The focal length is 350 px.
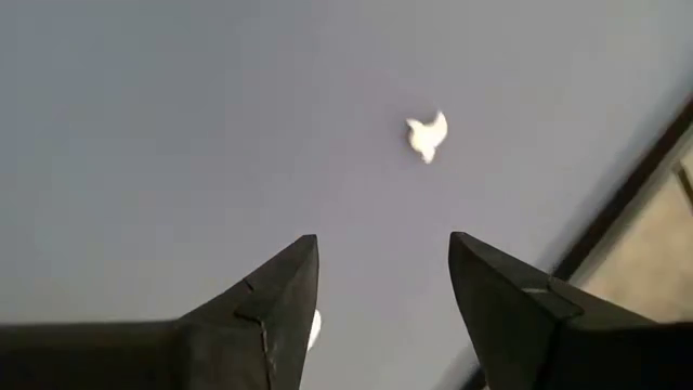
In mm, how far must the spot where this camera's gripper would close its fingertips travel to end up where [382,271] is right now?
136

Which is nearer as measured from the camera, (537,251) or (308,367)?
(308,367)

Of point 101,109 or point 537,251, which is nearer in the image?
point 101,109

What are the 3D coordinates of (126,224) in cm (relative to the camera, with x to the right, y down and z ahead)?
(-11.1, 1.5, 17.6)

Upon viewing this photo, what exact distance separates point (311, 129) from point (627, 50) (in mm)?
269

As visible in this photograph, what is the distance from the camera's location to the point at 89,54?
0.155 meters

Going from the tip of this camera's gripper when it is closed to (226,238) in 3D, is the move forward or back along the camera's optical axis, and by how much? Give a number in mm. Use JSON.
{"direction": "forward", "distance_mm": 87}

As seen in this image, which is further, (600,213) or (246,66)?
(600,213)

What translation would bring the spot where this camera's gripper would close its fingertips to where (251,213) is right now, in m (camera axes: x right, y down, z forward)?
(-0.063, -0.007, 0.089)

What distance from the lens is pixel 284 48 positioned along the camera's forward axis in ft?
0.605

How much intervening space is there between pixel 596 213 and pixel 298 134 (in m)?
0.278

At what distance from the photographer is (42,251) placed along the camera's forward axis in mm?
166

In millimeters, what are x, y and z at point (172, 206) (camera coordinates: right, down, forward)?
(-90, 6, 182)

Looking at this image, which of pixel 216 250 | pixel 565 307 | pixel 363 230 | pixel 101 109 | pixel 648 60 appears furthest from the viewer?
pixel 648 60

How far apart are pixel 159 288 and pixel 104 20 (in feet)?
0.437

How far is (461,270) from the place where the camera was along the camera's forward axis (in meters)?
0.095

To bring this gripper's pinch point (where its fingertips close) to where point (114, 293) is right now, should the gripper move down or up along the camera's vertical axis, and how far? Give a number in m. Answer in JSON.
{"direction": "down", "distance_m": 0.033}

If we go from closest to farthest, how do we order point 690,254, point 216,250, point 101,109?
1. point 101,109
2. point 216,250
3. point 690,254

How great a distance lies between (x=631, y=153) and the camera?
1.013ft

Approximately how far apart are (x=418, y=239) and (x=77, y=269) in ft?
0.649

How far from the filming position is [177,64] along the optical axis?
16.9 centimetres

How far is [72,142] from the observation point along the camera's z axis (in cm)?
16.0

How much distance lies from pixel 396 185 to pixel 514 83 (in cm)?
11.3

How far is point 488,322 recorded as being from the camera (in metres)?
0.082

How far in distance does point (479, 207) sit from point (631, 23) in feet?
0.629

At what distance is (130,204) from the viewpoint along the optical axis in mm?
175

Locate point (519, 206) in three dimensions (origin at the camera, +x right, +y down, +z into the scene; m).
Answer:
(0.136, 0.009, 0.273)
